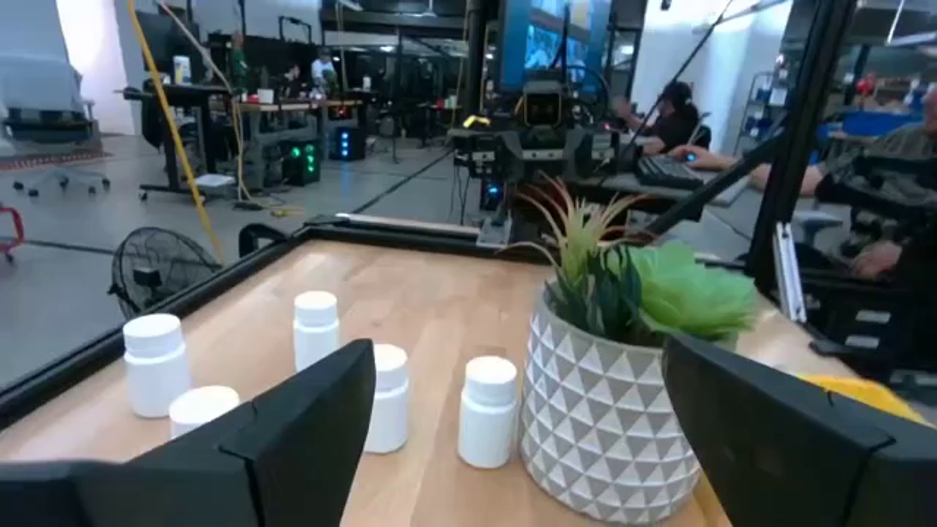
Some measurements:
Aiming the end effector at the white faceted pot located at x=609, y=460 requires, in the camera image, a move down.
Relative to the jaws, the side-to-side position of the plant located at x=633, y=293 is 80 mm to the right.
To line the gripper up with the bottle located at x=316, y=302, it needs to move 146 mm to the left.
I need to move sideways to line up with the white faceted pot, and the move is 71 mm to the right.
The approach-axis offset between the TCP and the bottle located at x=316, y=302 is 278 mm.
